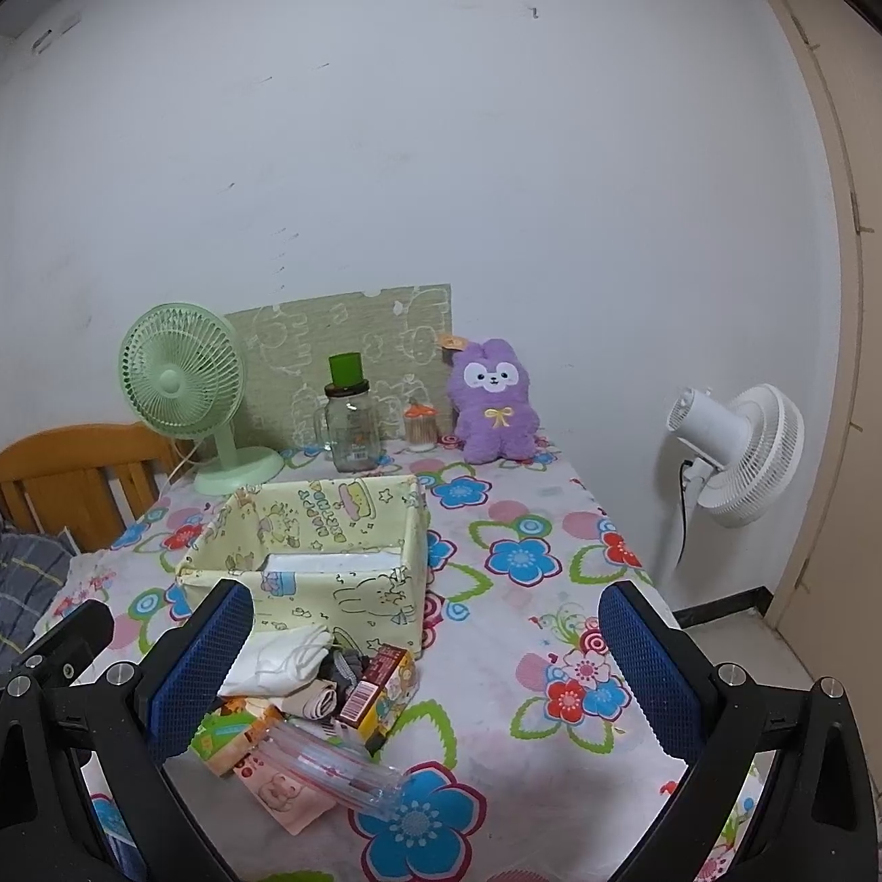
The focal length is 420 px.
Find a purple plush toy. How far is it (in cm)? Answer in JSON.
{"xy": [490, 384], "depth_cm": 65.3}
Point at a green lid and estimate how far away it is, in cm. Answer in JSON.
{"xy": [347, 372], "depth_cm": 61.7}
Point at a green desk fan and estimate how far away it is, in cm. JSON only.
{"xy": [181, 356], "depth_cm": 49.9}
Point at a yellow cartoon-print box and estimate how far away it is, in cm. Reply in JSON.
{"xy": [335, 555], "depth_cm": 43.1}
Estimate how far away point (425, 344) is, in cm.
72.9
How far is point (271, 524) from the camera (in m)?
0.436
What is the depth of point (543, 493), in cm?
54.9
